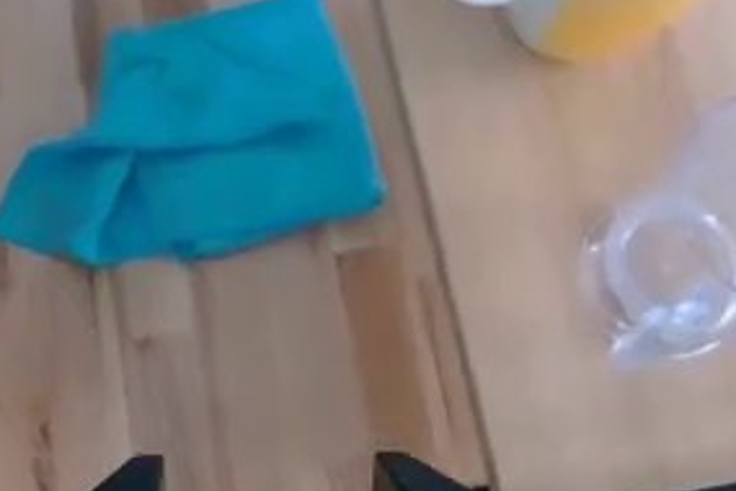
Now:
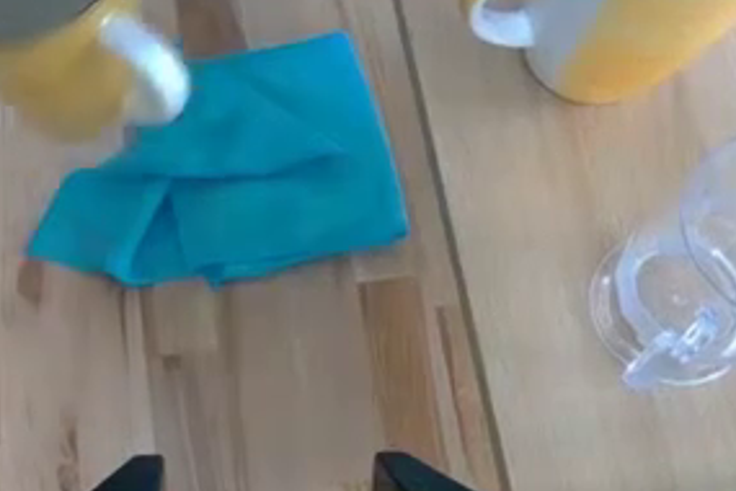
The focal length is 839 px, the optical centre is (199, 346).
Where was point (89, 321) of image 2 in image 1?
[56, 306]
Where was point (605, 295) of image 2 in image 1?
[593, 267]
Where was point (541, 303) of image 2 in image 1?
[524, 281]
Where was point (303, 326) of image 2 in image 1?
[279, 303]
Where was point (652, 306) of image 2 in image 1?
[641, 278]
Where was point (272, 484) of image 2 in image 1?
[253, 468]
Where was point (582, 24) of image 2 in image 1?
out of view
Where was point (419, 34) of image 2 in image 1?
out of view
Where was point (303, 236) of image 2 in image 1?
[276, 208]
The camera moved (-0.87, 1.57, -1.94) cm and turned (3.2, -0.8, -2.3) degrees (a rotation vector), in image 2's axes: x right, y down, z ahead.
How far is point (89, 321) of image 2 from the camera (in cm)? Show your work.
In image 1: (56, 306)
Lens distortion: small
With the camera's turn undone = (56, 306) rotated by (-3.2, 0.8, 2.3) degrees = (69, 347)
Shift in y = 347 - 321 = 26 px
Pixels from centre = 347 - 346 = 1 px
Depth = (focal length × move down - pixels from centre × move ahead) / shift = (839 × 1.57 - 1 × (-1.94)) / 26 = (1317.23 - (-1.94)) / 26 = 1319.17 / 26 = 50.7 cm
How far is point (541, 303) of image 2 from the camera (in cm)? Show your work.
In image 1: (524, 281)
Lens distortion: small
With the camera's turn undone = (524, 281) rotated by (-3.2, 0.8, 2.3) degrees = (538, 341)
Shift in y = 341 - 303 = 38 px
Pixels from centre = 341 - 346 = -5 px
Depth = (focal length × move down - pixels from centre × move ahead) / shift = (839 × 1.57 - (-5) × (-1.94)) / 38 = (1317.23 - 9.7) / 38 = 1307.53 / 38 = 34.4 cm
